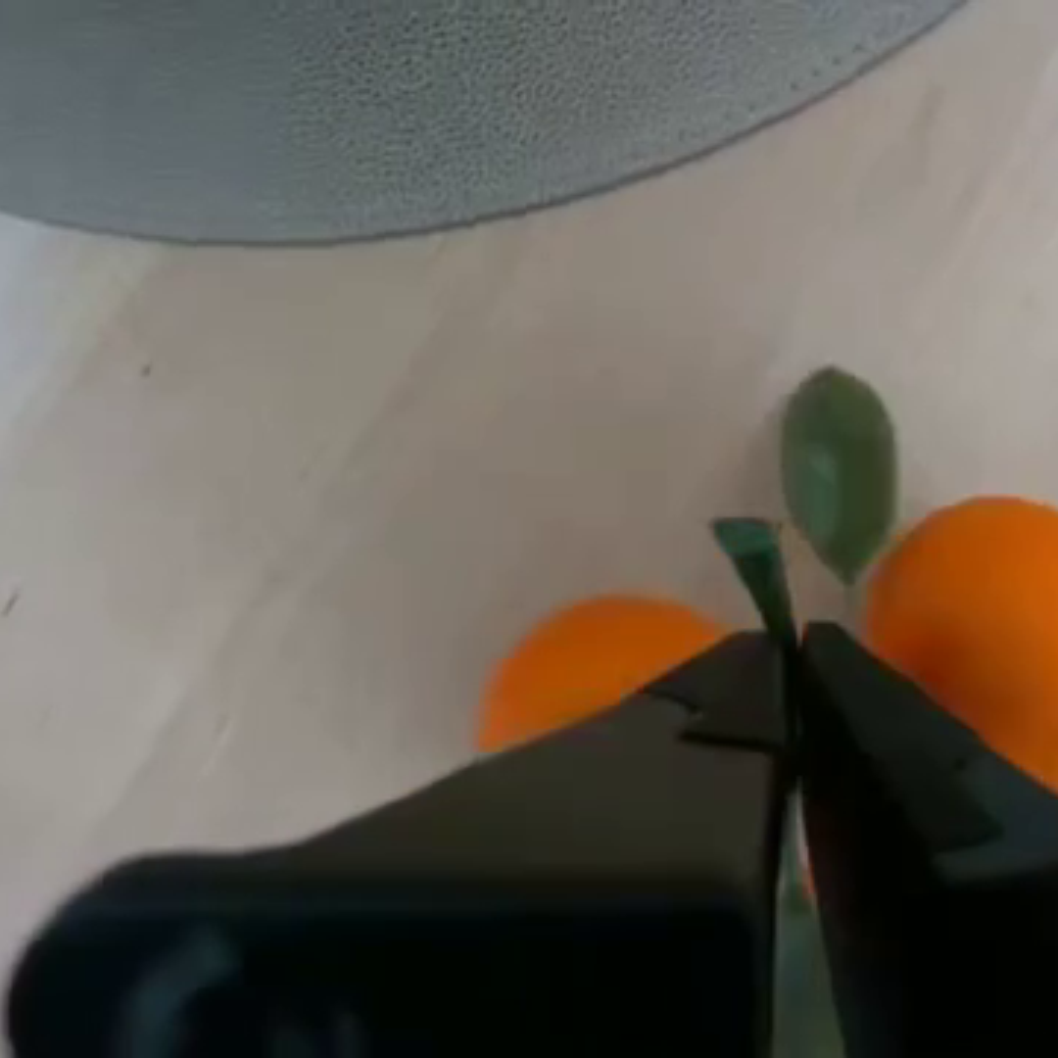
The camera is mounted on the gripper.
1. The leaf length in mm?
34mm.
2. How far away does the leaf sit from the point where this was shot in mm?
144mm.
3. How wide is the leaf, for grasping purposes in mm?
18mm.
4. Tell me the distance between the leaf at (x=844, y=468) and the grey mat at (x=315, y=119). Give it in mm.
104mm.
